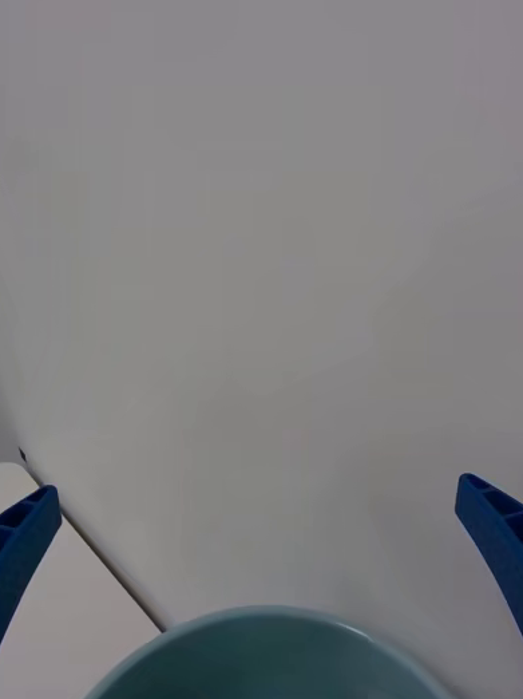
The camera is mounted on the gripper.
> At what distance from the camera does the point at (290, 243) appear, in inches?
8.3 inches
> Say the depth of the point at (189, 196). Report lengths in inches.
9.9 inches
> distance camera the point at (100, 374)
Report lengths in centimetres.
40.7 centimetres
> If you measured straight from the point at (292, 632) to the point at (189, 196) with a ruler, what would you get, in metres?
0.208 metres
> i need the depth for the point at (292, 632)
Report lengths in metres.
0.236 metres
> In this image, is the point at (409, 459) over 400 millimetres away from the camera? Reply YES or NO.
NO
